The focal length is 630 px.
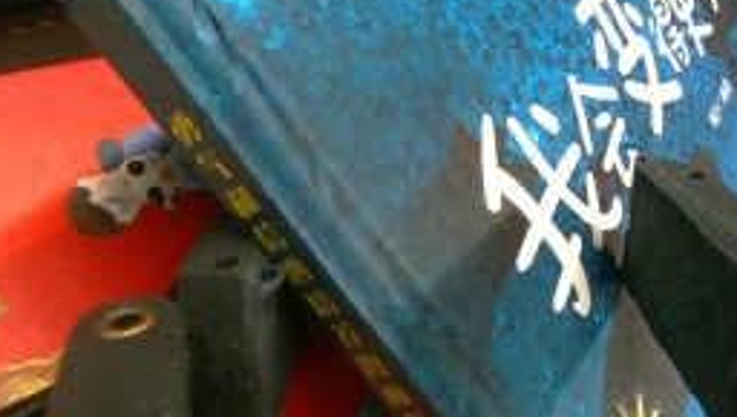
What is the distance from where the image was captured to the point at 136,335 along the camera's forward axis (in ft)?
0.213

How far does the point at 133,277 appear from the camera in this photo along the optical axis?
9.6cm

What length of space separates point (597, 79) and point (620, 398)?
0.053 meters

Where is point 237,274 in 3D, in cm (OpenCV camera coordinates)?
(-1.4, 0.7, 6.7)

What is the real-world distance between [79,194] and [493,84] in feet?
0.208

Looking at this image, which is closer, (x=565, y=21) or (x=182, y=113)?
(x=182, y=113)

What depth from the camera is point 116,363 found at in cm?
6.1

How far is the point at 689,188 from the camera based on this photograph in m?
0.081

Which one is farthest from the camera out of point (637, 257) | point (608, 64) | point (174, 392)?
point (608, 64)

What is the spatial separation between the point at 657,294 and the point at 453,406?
0.035 metres

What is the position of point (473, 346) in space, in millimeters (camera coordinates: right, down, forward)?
(13, 16, 75)

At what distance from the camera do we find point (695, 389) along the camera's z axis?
0.252 feet

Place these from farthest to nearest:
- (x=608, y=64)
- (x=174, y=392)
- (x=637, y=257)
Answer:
(x=608, y=64) > (x=637, y=257) > (x=174, y=392)

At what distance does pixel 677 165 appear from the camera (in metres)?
0.088

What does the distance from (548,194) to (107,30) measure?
0.061 m

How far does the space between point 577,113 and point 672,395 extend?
0.047m

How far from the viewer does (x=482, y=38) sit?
8.8cm

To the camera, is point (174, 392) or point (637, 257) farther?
point (637, 257)

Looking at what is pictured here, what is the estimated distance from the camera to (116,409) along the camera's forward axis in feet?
0.184

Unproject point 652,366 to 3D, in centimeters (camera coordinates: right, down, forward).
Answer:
(4.4, 2.4, 9.5)

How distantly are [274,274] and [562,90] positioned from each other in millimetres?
56

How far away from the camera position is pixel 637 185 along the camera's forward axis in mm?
90

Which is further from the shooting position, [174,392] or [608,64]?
[608,64]
